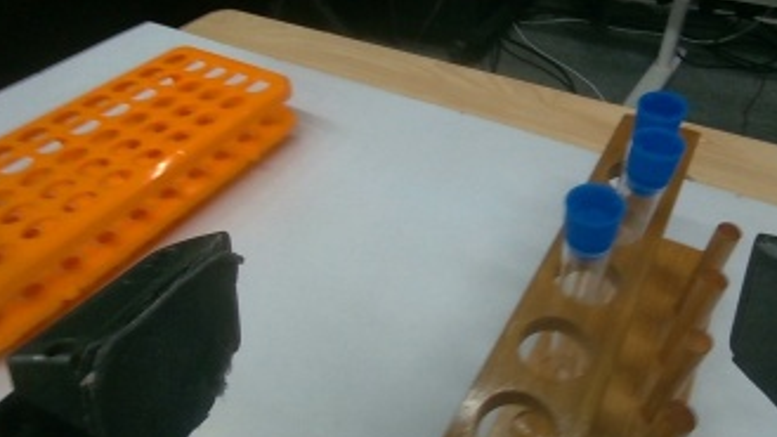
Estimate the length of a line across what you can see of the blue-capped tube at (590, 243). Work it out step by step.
True span ≈ 1.3 cm
Edge pixels: (566, 241), (613, 245)
Apparent span = sqrt((613 - 566)^2 + (245 - 241)^2) = 47 px
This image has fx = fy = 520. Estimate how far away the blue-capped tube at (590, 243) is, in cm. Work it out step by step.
Depth = focal length * true span / apparent span = 520 * 1.3 / 47 = 14.4 cm
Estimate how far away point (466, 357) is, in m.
0.25
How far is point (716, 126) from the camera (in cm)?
140.9
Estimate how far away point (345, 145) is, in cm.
38.2
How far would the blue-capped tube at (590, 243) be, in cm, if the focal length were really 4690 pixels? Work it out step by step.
Depth = focal length * true span / apparent span = 4690 * 1.3 / 47 = 129.7 cm
